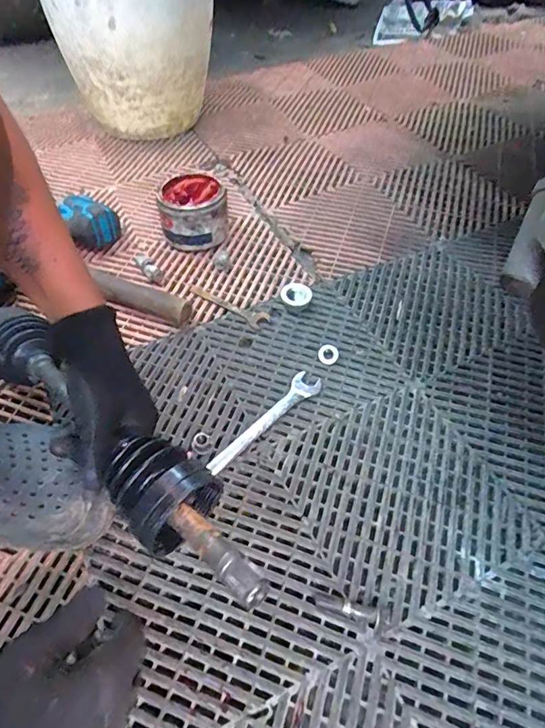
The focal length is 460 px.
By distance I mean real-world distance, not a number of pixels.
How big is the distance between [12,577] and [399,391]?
1.460 ft

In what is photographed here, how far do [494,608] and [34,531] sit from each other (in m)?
0.407

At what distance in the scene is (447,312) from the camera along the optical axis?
63.6 cm

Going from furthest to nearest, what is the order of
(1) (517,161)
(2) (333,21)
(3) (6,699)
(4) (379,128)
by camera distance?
1. (2) (333,21)
2. (4) (379,128)
3. (1) (517,161)
4. (3) (6,699)

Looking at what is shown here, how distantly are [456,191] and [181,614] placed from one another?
2.520ft

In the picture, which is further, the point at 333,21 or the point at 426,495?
the point at 333,21

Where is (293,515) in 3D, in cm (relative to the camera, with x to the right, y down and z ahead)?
(2.0, 14.8, 45.9)

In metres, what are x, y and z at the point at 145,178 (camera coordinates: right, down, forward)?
(-0.236, -0.344, 0.840)

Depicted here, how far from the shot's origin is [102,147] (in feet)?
3.072

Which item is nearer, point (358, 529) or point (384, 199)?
point (358, 529)

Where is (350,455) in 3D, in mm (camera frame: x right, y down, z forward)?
(83, 98, 506)

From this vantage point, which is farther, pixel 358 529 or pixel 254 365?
pixel 254 365

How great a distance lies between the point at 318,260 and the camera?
706 millimetres

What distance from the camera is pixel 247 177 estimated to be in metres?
0.855

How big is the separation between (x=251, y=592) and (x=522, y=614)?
279 millimetres

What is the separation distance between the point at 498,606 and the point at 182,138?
0.924m

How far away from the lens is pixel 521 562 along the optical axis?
445 millimetres

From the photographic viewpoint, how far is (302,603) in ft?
1.357

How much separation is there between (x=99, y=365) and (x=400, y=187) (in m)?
0.668

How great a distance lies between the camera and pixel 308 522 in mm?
455

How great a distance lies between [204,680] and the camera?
1.240 ft

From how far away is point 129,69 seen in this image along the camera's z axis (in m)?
0.786

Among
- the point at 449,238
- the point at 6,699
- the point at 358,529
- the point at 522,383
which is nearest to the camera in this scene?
the point at 6,699
